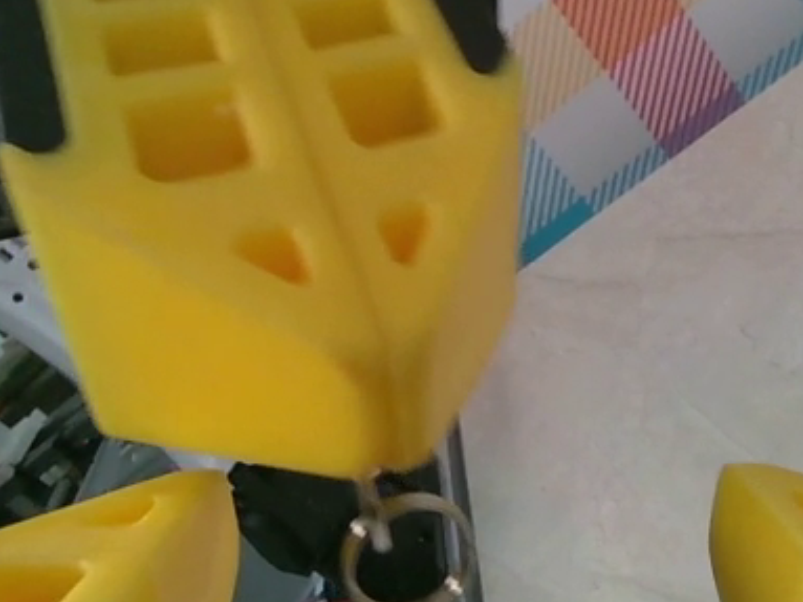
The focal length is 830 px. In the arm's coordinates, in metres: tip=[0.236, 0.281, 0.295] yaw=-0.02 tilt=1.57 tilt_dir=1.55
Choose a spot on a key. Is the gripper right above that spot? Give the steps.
Key: pixel (380, 523)
Where the gripper would land: (471, 508)
Gap right in the image: about -0.236 m
Gap up in the image: about 0.291 m
Image right, in the arm's axes = (cos(yaw), sin(yaw)) = (cos(-0.02), sin(-0.02)) = (1.000, -0.020)
Image up, in the arm's axes = (-sin(yaw), cos(yaw)) = (0.020, 1.000)
Move = gap right * image right + gap up * image up = -0.236 * (1.000, -0.020) + 0.291 * (0.020, 1.000) = (-0.230, 0.296) m
Goal = tip + move = (0.236, 0.281) + (-0.230, 0.296) = (0.006, 0.577) m
Distance to move = sqrt((-0.230)^2 + 0.296^2) = 0.375 m
Lined up (within 0.02 m)? 0.375 >= 0.02, so no
